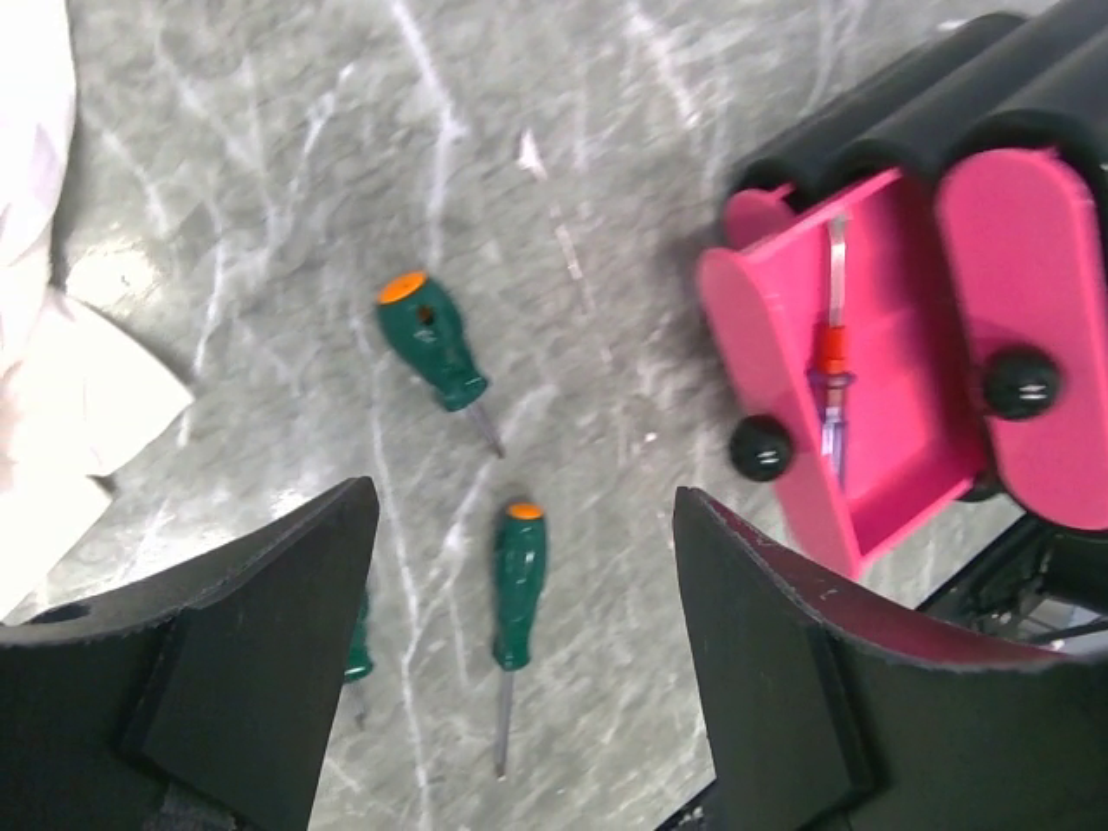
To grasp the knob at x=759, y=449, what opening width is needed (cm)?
around 2.7 centimetres
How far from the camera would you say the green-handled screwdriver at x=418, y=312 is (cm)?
around 27.5 centimetres
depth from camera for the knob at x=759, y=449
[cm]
around 29.4 centimetres
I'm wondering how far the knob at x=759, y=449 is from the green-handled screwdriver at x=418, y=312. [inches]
around 6.1 inches
